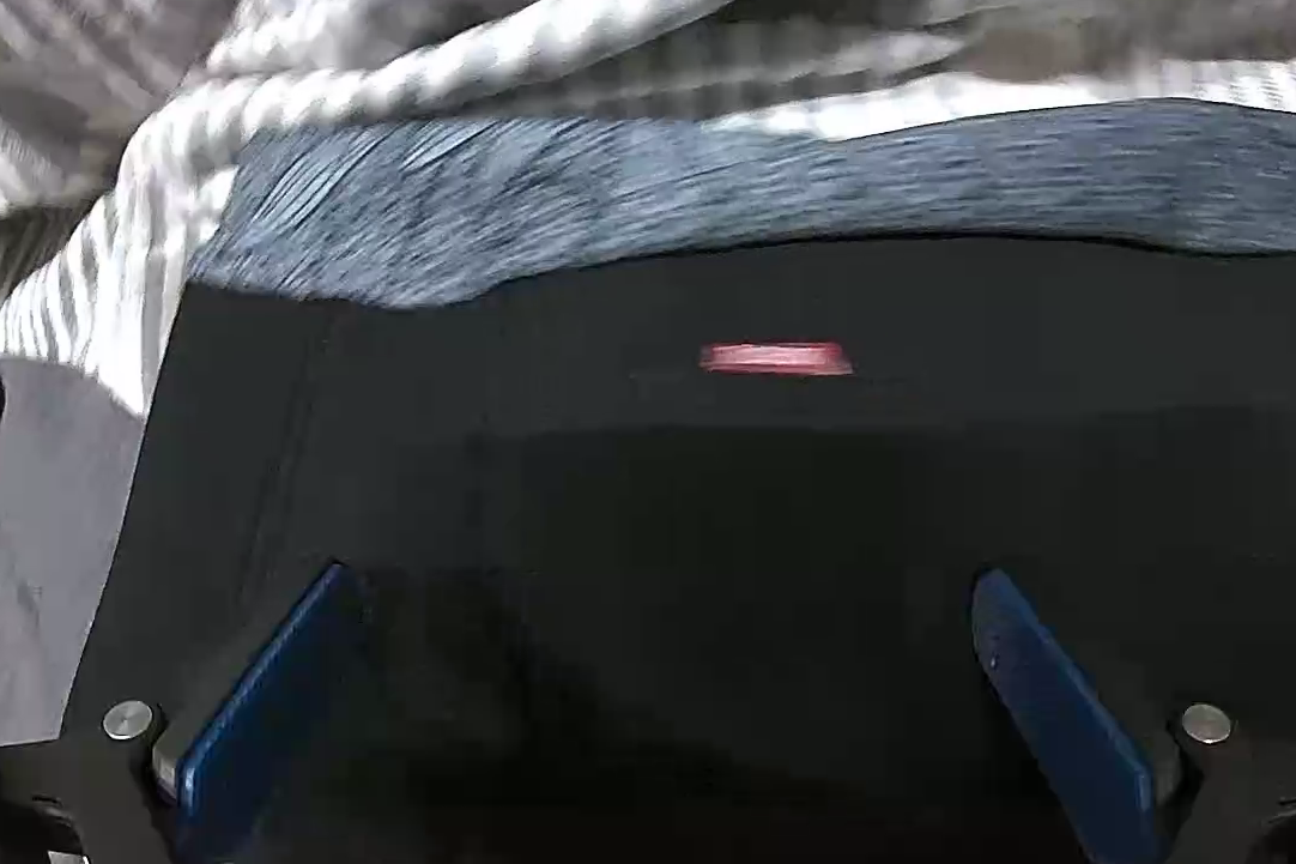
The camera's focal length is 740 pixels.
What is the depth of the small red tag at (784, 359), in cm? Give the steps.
True span ≈ 2.7 cm
Edge pixels: (701, 360), (847, 359)
Span in pixels = √((847 − 701)² + (360 − 359)²) = 146 px
Distance from the camera = focal length × true span / span in pixels = 740 × 2.7 / 146 = 13.7 cm
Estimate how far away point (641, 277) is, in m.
0.14
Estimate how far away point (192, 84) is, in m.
0.18
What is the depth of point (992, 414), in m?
0.12
